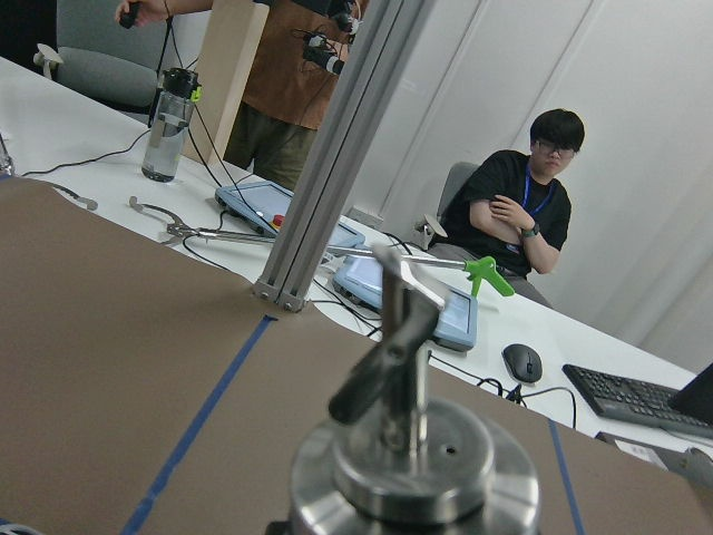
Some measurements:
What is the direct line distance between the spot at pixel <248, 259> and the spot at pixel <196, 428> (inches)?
Approx. 21 inches
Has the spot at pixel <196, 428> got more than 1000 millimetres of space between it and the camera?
No
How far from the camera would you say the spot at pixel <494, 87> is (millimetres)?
Approx. 2328 millimetres
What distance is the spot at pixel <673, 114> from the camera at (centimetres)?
Approx. 226 centimetres
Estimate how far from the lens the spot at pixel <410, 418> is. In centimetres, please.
Approx. 18 centimetres
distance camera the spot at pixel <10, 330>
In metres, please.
Approx. 0.46 metres
